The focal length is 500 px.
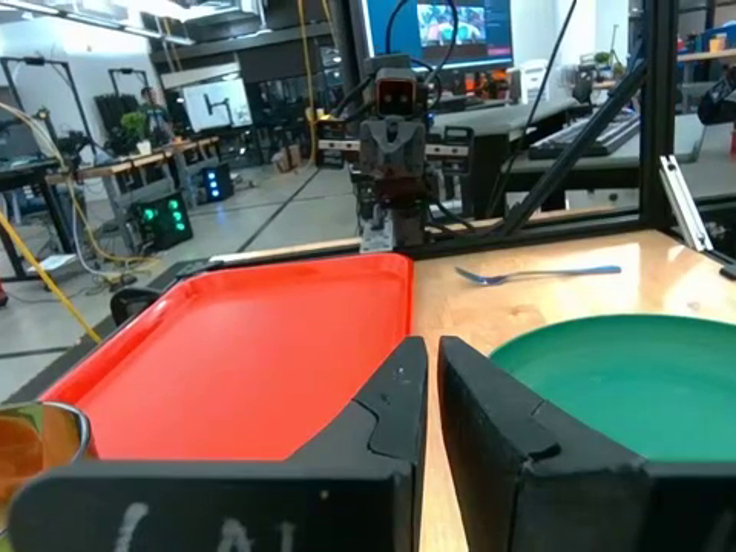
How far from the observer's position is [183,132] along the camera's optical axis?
5.833 metres

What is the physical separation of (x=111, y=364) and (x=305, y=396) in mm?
253

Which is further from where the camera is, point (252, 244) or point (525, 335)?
point (252, 244)

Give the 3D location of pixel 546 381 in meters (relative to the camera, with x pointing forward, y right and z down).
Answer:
(0.391, 0.143, 0.084)

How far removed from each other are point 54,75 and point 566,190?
5397 mm

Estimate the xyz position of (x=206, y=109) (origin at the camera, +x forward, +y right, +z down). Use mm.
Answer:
(5832, -1873, -1932)

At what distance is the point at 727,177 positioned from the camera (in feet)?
10.781

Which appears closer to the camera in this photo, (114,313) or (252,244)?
(114,313)

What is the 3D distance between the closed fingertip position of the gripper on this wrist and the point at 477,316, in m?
0.446

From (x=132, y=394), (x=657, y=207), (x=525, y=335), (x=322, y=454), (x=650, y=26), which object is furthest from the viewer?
(x=657, y=207)

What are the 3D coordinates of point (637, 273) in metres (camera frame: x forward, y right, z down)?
(0.578, 0.321, -0.003)

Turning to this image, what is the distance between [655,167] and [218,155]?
595.7 centimetres

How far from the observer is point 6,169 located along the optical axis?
3875 millimetres

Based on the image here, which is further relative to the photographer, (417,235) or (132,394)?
(417,235)

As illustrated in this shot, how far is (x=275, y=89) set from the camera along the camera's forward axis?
6.008 meters

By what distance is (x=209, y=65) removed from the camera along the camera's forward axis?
228.41 inches

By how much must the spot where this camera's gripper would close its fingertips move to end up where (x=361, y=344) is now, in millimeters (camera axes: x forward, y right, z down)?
(417, -21, 52)

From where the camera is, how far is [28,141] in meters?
4.083

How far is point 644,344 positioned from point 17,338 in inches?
158.54

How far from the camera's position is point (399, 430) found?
6.6 cm

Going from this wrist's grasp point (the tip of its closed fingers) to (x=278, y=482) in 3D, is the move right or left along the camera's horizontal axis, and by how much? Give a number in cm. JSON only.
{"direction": "left", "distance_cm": 2.0}

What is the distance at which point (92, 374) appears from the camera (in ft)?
1.733

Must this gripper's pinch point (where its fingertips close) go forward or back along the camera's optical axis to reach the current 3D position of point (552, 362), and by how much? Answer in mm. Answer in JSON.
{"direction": "forward", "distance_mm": 294}

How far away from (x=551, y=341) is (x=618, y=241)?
1.173 ft

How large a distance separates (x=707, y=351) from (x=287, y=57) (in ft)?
20.568

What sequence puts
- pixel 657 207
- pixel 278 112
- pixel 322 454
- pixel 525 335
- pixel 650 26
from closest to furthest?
pixel 322 454, pixel 525 335, pixel 650 26, pixel 657 207, pixel 278 112

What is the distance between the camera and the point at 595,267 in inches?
24.18
